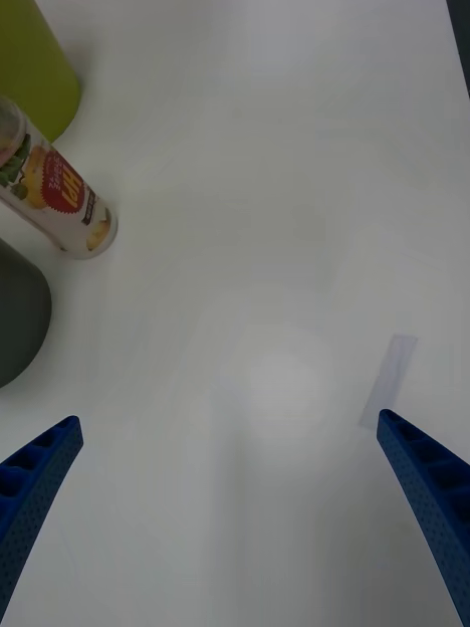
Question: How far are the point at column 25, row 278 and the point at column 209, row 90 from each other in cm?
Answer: 29.0

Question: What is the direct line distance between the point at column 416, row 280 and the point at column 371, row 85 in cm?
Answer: 21.8

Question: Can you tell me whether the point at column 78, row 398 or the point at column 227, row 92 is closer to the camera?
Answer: point at column 78, row 398

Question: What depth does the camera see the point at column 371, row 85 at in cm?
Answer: 40.6

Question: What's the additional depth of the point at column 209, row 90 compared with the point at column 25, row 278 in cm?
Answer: 7.0

